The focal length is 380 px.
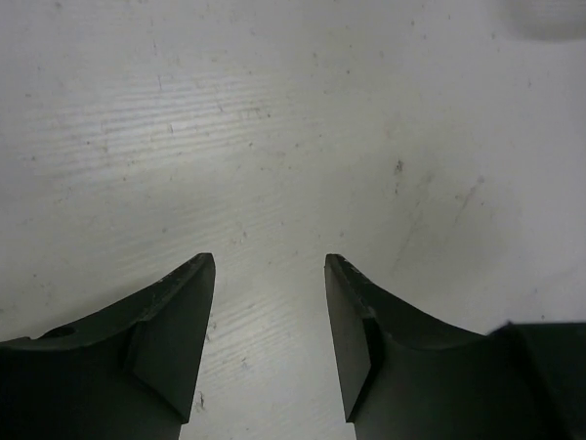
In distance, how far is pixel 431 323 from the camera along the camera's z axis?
0.264 ft

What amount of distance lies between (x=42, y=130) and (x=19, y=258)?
56mm

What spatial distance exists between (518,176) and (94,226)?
358 millimetres

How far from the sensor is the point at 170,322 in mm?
96

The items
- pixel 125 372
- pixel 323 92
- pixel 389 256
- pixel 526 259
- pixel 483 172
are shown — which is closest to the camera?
pixel 125 372

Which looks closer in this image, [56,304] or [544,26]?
[56,304]

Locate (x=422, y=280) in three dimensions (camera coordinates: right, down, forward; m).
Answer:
(0.098, 0.045, 0.290)

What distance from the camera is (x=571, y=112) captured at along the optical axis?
0.42m

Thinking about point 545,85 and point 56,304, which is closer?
point 56,304

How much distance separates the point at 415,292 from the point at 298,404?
0.389 ft

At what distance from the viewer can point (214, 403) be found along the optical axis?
0.20 metres

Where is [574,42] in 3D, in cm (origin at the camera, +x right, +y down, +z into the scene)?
(30.5, -19.2, 41.9)

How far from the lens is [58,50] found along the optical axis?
0.540 ft

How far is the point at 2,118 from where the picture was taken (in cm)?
15.4

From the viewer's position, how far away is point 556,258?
0.40 metres

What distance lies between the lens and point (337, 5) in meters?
0.25

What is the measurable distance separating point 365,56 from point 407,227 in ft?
0.41

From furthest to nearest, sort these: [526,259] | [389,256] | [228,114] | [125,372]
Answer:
[526,259] → [389,256] → [228,114] → [125,372]

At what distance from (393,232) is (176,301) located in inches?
7.88

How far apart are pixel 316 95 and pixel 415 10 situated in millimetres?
120

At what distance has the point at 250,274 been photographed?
0.21 metres

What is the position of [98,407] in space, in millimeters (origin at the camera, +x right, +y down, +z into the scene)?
(-32, 31, 61)

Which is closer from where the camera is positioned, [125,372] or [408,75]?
[125,372]
